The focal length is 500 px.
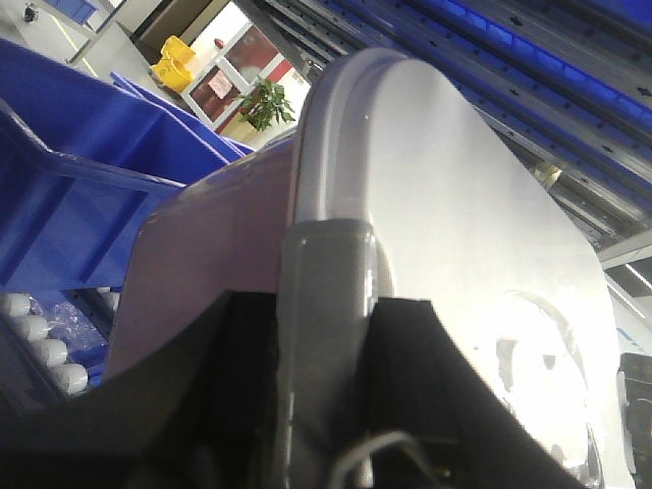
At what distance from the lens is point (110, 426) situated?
6.3 centimetres

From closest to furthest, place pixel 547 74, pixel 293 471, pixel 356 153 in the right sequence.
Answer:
pixel 293 471 < pixel 356 153 < pixel 547 74

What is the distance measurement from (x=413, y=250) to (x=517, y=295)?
0.340 feet

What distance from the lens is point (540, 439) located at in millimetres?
193

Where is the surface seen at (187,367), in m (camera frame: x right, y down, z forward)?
(-0.021, 0.023, 0.081)

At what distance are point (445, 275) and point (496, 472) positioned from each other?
0.362 ft

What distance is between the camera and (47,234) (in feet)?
1.628

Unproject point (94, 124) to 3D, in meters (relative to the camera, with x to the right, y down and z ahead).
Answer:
(-0.366, -0.164, 0.836)

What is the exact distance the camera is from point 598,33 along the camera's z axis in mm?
421

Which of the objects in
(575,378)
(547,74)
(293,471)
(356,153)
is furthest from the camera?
(547,74)

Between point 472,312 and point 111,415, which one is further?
point 472,312

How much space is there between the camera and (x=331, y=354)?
9.7 centimetres

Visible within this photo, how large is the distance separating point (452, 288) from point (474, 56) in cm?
53.0

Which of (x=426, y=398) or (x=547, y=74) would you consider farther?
(x=547, y=74)

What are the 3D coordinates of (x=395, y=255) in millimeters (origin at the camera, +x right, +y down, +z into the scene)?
(22, 9, 142)

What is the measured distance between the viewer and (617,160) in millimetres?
615

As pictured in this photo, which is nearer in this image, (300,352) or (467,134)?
(300,352)

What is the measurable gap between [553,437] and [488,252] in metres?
0.086

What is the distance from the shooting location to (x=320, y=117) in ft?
0.447

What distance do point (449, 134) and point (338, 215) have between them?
94 mm

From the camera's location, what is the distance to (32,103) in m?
0.725

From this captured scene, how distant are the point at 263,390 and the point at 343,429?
18 millimetres

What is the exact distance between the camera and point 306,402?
0.094 metres
